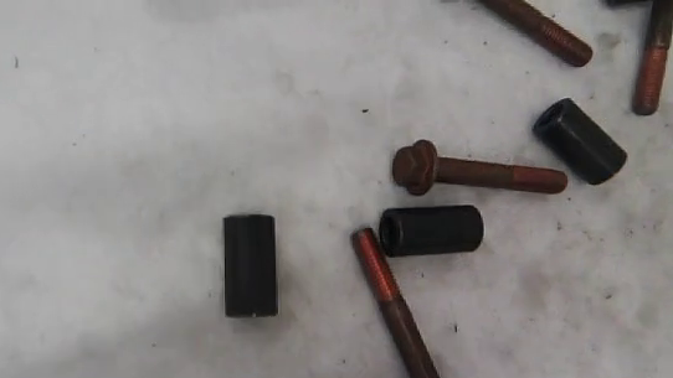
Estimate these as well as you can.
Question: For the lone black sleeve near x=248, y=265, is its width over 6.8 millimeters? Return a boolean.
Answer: True

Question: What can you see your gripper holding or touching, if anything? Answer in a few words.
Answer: Nothing; no gripper in view

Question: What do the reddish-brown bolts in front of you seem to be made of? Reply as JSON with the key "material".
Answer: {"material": "metal"}

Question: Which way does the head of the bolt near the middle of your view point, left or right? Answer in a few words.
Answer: To the left

